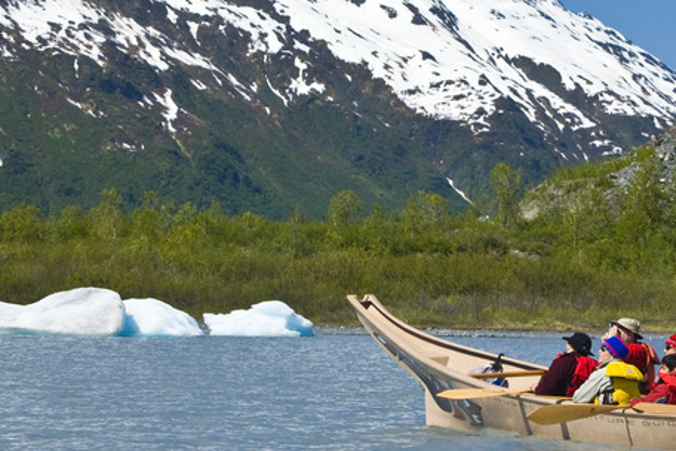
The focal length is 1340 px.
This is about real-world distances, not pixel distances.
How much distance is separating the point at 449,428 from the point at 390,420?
8.76ft

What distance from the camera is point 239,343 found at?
205ft

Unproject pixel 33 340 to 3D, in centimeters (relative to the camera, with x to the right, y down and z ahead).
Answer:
(-1399, 527, 6197)

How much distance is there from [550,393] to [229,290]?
5450 centimetres

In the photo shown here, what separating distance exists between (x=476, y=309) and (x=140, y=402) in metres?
42.6

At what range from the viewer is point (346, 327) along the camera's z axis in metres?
73.7

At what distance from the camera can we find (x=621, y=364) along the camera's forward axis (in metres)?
24.1

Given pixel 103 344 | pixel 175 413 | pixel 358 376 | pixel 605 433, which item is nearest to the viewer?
pixel 605 433

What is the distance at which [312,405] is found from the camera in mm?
33067

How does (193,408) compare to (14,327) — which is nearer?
(193,408)

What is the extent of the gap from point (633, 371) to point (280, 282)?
181 ft

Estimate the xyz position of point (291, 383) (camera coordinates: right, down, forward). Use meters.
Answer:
(-1.38, 4.69, 40.00)

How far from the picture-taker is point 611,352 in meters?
24.6

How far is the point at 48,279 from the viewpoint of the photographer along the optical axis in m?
80.1

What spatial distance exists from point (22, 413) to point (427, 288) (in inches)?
1906

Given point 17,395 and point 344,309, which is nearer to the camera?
point 17,395

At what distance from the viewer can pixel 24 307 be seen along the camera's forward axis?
64.2 meters

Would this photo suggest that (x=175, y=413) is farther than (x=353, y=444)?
Yes

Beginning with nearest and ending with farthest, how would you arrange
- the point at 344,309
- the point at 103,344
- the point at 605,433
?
the point at 605,433, the point at 103,344, the point at 344,309

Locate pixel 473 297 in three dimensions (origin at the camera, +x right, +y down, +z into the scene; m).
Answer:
(7.64, 4.05, 75.37)

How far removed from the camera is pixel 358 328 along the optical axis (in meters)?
75.3

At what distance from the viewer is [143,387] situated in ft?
123

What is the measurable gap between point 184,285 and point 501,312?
19.2 m
